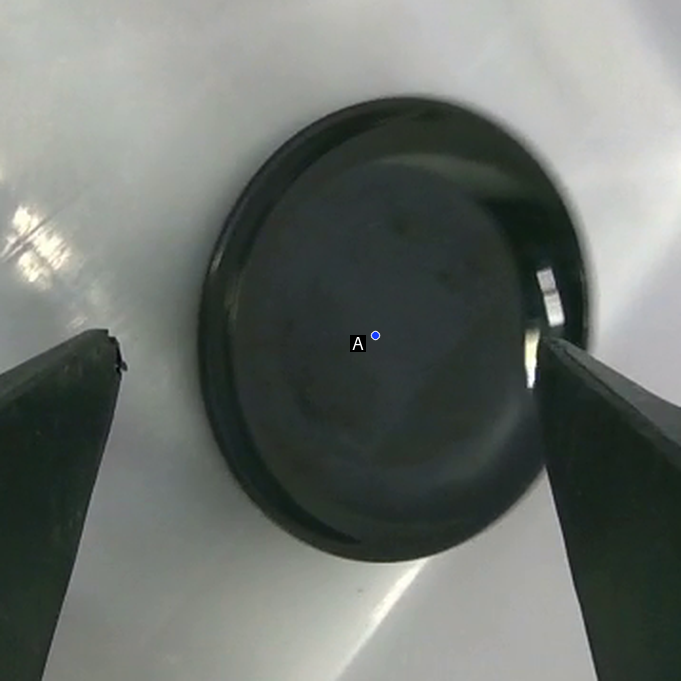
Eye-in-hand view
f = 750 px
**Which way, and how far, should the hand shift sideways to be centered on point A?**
Just about 1.2 centimeters to the right.

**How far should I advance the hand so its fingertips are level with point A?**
That'd be 5.6 centimeters.

